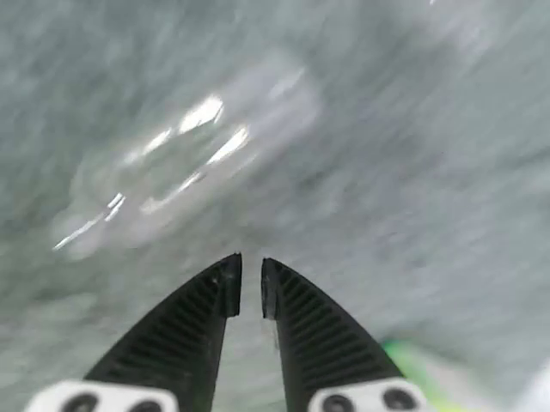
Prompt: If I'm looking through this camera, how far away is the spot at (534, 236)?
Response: about 274 millimetres

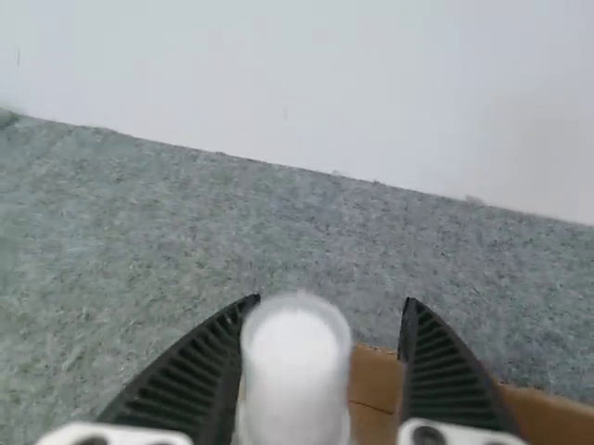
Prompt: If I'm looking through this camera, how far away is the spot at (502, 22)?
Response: about 275 millimetres

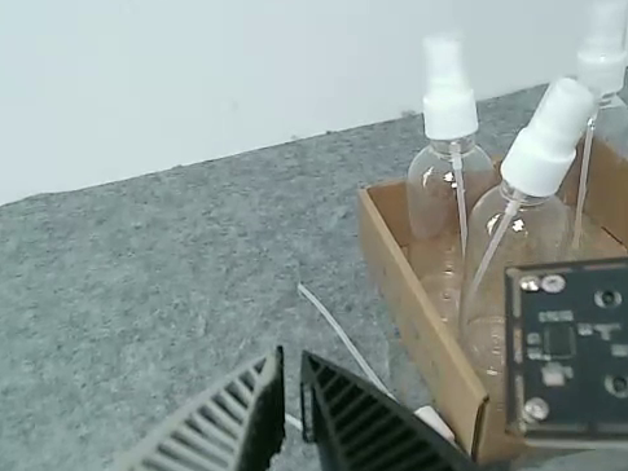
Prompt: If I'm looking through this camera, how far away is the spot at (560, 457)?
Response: about 222 millimetres

